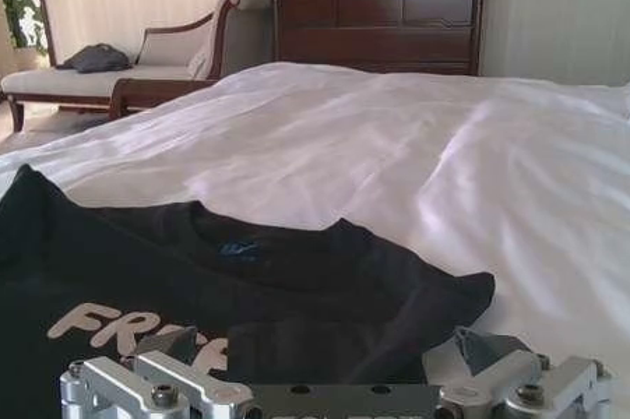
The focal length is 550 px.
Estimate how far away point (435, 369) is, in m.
0.355
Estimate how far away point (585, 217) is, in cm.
55.5
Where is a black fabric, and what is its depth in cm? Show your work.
Location: (101, 57)
Edges: (65, 61), (127, 55)
Span in the image = sqrt((127 - 65)**2 + (61 - 55)**2) = 62 px
Real span ~ 44.0 cm
Depth = focal length * real span / span in the image = 550 * 44.0 / 62 = 390.3 cm
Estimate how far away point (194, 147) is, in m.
0.809
